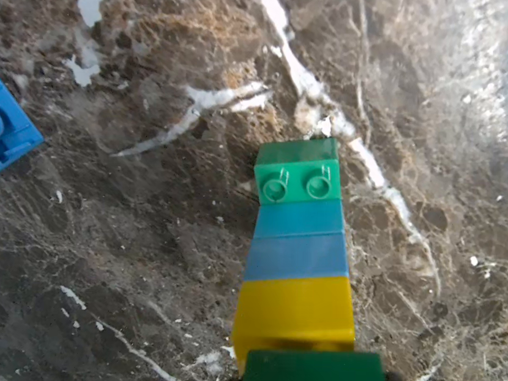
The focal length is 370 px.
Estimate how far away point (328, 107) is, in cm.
14.5
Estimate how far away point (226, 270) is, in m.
0.186
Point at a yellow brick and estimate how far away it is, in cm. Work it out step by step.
Pixel: (297, 313)
Edges: (233, 328), (353, 315)
Size in pixels = √((353 - 233)² + (328 - 315)²) = 121 px
Physical size ≈ 3.1 cm
Distance = focal length · physical size / size in pixels = 370 · 3.1 / 121 = 9.5 cm
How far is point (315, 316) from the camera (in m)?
0.095
